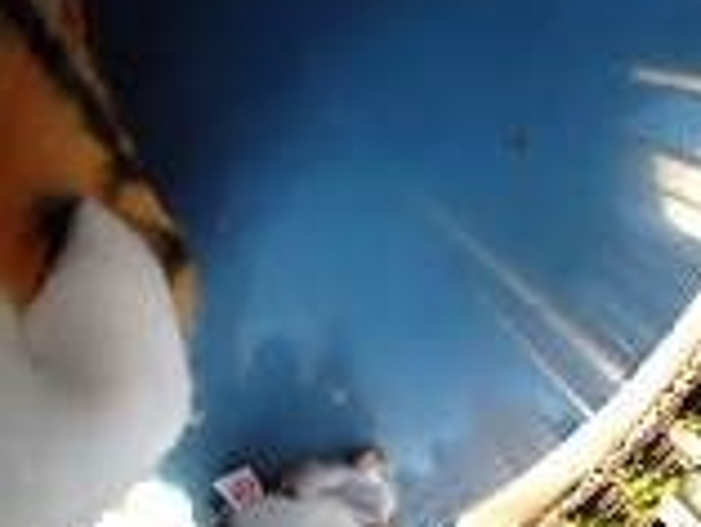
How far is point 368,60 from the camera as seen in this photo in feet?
0.248

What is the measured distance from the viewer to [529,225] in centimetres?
10.8

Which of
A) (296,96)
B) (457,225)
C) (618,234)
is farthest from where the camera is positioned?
(618,234)

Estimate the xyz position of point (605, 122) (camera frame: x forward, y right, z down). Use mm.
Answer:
(94, 90, -54)

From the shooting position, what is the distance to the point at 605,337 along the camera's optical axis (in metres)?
0.164

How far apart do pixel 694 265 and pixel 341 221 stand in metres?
0.259

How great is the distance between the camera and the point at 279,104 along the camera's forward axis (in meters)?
0.077

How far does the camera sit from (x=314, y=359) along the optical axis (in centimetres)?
11.4

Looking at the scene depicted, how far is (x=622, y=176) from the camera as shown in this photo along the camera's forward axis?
108mm

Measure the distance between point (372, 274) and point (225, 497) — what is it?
132 millimetres

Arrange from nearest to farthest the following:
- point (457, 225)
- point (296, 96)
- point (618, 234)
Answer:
point (296, 96) → point (457, 225) → point (618, 234)

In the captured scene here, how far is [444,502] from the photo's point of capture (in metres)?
0.211

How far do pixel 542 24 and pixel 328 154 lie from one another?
74 millimetres

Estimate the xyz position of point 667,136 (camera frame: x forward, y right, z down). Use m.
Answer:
(0.103, 0.140, -0.062)

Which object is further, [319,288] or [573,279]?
[573,279]

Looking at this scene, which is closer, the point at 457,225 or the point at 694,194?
the point at 457,225

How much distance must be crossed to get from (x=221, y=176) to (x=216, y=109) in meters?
0.016

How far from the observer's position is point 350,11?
0.228 ft

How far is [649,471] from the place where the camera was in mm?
3005

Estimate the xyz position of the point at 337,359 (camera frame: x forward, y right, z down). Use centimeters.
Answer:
(11.6, -0.5, 3.3)

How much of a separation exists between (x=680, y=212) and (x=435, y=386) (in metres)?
0.172

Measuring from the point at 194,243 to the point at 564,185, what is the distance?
120 mm

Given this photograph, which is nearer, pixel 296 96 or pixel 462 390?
pixel 296 96
